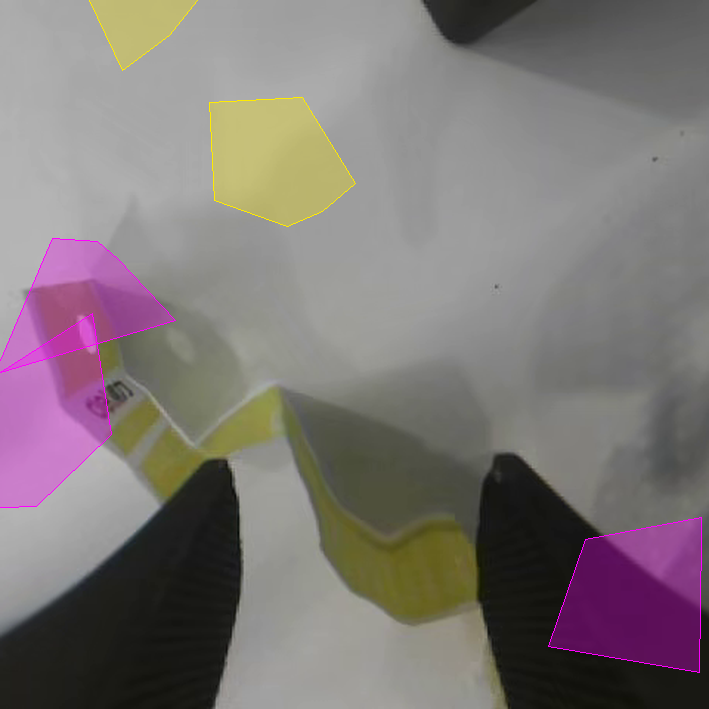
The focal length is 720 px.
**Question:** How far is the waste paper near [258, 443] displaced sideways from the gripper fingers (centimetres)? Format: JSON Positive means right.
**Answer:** {"right_cm": -2.2}

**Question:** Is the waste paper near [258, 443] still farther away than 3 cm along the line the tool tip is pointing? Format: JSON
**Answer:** {"estimate": true}

